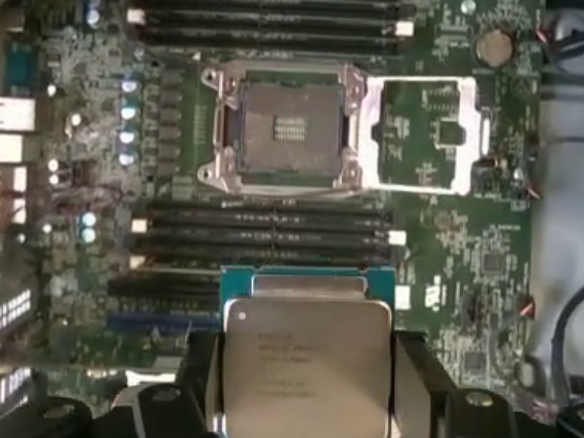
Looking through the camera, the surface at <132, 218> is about 34 centimeters away.
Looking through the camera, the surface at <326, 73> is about 35 centimeters away.
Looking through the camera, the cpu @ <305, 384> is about 16 centimeters away.
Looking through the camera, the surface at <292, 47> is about 34 centimeters away.
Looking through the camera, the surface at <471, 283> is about 37 centimeters away.
